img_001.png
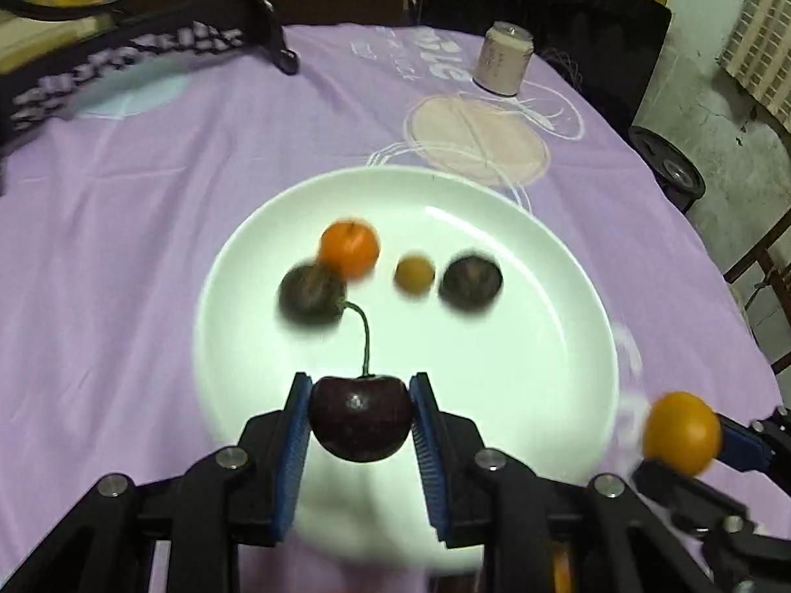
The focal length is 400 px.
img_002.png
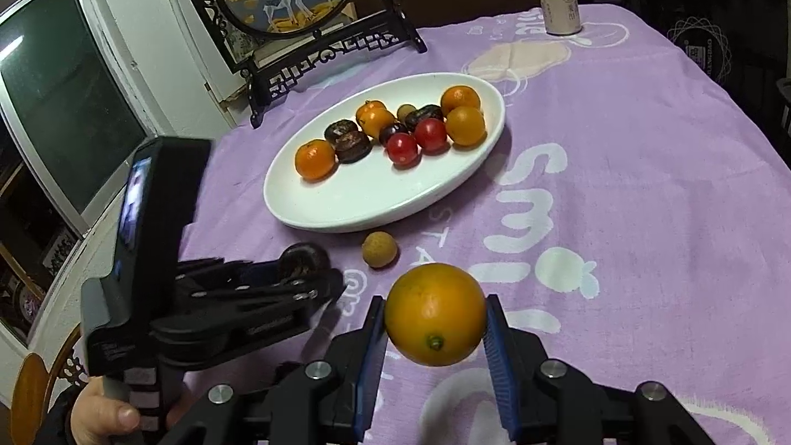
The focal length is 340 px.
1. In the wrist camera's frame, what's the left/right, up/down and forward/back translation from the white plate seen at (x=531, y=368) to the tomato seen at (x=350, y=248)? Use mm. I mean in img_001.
117 mm left, 77 mm up, 5 mm forward
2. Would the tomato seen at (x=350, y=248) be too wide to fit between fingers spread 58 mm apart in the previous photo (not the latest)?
No
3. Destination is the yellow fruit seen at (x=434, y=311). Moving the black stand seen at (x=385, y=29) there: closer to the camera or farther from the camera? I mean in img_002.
Closer
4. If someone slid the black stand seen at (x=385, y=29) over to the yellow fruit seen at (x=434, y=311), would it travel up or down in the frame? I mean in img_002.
Down
